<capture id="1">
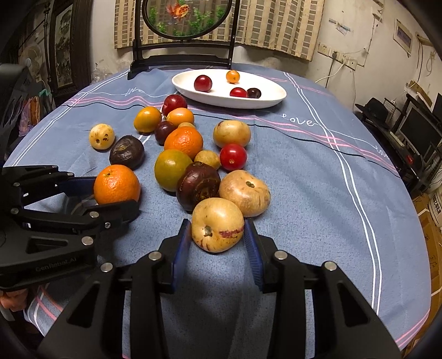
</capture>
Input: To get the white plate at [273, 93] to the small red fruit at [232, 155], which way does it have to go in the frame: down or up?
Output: down
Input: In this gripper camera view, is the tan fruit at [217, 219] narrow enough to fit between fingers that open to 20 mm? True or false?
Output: false
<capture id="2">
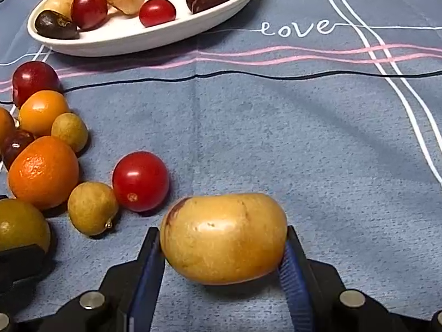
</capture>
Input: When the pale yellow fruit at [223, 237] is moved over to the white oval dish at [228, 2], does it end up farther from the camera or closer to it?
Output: farther
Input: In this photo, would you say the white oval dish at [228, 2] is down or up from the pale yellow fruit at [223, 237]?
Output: up
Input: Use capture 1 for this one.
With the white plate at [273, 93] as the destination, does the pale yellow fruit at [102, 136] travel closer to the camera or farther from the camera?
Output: farther
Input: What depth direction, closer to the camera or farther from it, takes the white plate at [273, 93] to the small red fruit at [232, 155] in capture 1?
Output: closer
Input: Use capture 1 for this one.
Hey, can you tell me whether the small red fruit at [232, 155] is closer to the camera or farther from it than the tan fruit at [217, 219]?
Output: farther
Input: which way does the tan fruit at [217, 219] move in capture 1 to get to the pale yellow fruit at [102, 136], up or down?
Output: up
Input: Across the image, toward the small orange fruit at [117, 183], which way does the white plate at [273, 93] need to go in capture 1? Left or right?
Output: left
